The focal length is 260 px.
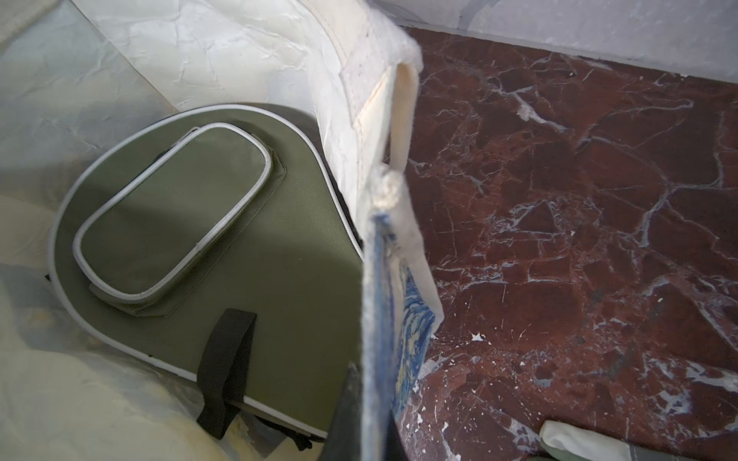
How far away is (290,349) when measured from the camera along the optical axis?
16.3 cm

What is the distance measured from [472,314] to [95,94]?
409 millimetres

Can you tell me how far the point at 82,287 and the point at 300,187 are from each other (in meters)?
0.154

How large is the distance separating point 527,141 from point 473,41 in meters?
0.179

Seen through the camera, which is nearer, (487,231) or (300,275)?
(300,275)

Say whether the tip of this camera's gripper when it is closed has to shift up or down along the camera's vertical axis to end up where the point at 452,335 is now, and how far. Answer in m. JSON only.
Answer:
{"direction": "down", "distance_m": 0.066}

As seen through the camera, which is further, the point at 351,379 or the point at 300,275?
the point at 300,275

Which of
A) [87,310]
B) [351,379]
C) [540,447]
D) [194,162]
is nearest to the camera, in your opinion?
[351,379]

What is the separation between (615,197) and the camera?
31.6 centimetres

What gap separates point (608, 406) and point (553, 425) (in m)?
0.061

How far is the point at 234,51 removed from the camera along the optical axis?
20.2cm

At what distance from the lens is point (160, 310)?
170 millimetres

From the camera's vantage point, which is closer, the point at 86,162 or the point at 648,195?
the point at 86,162

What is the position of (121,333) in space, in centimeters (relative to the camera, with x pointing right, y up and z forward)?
(-15.2, -6.0, 16.4)

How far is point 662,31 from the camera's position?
1.094ft

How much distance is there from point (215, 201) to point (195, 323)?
7.9cm

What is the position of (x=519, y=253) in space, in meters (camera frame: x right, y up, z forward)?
(0.198, -0.025, 0.322)

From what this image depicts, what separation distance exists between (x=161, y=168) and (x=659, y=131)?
547mm

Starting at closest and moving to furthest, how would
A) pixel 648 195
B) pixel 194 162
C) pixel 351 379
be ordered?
pixel 351 379 < pixel 194 162 < pixel 648 195

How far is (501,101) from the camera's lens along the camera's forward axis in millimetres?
373

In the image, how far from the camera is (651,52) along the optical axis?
356 mm

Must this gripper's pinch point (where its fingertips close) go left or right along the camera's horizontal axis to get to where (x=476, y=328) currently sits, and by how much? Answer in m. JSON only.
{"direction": "right", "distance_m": 0.139}

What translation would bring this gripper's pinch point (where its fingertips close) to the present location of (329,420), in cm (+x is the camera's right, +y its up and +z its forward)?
(-1.7, -4.7, 4.9)

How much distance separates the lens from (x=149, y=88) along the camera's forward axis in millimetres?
223

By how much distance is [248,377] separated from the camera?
15.7cm

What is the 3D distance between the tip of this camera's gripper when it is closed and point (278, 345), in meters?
0.088

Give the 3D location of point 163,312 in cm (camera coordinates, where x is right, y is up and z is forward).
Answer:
(-12.9, -4.9, 17.0)
